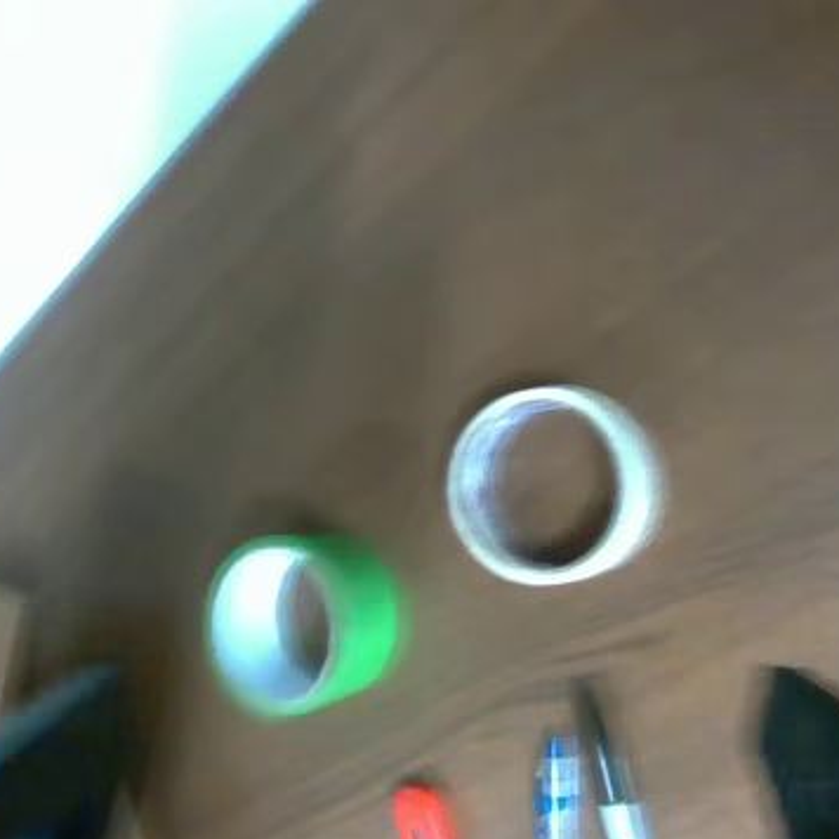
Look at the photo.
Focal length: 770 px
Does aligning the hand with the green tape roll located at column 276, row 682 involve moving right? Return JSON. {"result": false}
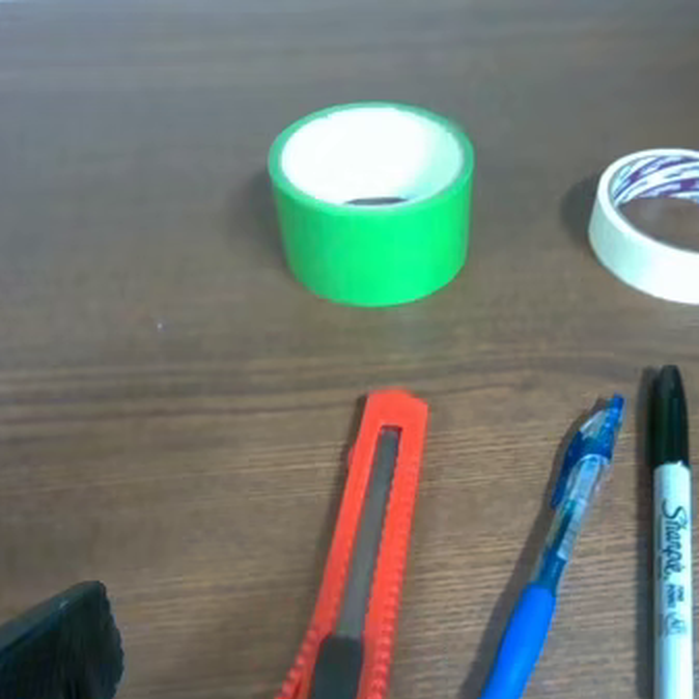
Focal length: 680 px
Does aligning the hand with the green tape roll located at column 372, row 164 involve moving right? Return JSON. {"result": false}
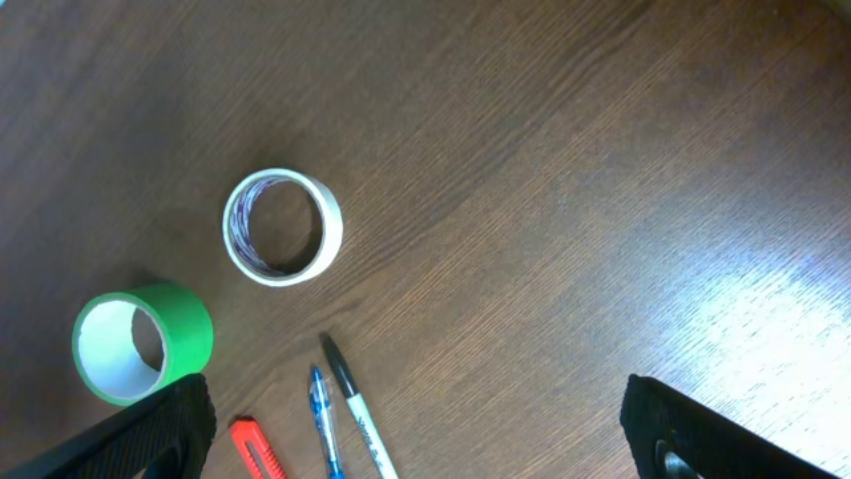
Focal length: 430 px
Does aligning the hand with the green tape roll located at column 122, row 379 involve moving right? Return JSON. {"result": false}
